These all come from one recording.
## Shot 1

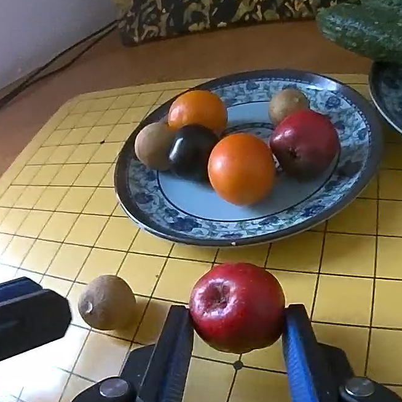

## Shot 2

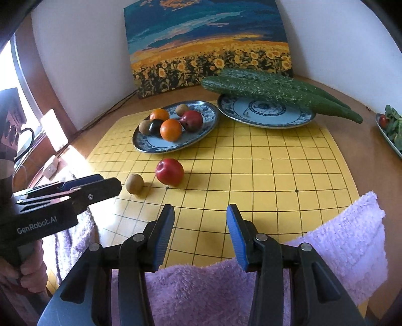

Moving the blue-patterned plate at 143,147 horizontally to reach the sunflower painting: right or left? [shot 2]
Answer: right
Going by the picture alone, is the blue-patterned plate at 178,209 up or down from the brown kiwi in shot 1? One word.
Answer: up
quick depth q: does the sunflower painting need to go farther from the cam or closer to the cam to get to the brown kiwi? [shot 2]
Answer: closer
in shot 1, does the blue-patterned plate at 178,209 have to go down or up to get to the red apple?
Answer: down
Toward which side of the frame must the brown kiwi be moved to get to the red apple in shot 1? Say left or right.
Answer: right
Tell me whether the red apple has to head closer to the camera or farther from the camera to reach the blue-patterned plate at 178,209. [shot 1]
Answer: farther
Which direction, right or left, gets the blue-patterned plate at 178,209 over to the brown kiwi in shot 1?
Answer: left
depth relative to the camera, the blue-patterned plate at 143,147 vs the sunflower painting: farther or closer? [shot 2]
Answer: closer
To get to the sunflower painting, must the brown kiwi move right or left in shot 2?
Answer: right
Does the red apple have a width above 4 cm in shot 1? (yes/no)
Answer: no
